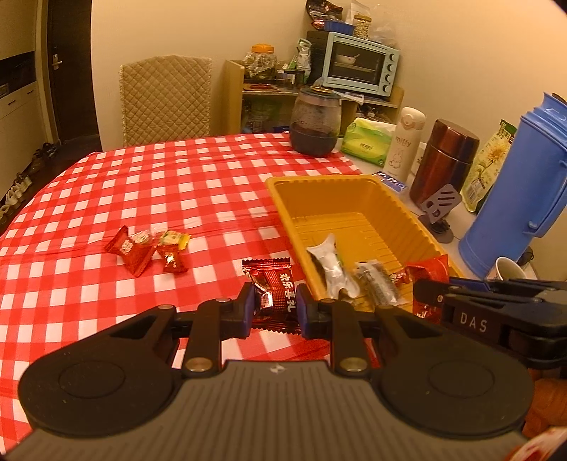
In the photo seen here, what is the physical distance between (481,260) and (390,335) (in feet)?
1.46

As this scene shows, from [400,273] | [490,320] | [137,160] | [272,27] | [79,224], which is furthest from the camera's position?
[272,27]

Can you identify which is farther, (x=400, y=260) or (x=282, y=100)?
(x=282, y=100)

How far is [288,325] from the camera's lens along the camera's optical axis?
13.5cm

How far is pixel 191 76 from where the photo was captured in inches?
40.26

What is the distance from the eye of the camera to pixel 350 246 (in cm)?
40.4

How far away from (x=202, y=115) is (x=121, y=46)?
61.8 cm

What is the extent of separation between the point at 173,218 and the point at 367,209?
33.8cm

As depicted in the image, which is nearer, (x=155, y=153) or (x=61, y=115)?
(x=155, y=153)

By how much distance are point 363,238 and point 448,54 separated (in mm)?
1105

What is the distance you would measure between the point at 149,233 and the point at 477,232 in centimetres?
55.9

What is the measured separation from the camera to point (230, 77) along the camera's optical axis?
3.612 ft

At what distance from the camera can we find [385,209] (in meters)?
0.42

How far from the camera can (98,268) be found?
30.8 cm

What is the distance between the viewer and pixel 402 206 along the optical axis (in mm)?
395

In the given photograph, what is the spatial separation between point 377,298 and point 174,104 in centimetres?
115.2

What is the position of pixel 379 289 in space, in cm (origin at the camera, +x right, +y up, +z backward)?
(13.2, -8.4, -31.3)

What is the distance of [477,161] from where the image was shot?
0.58m

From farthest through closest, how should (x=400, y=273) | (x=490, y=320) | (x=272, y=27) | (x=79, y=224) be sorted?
1. (x=272, y=27)
2. (x=79, y=224)
3. (x=400, y=273)
4. (x=490, y=320)

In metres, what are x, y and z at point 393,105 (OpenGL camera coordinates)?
(0.658, 0.663, -1.269)

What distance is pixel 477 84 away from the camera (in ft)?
2.45

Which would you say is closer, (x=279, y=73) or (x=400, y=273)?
(x=400, y=273)

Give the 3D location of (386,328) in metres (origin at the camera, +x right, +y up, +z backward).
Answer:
(0.037, -0.036, -0.079)
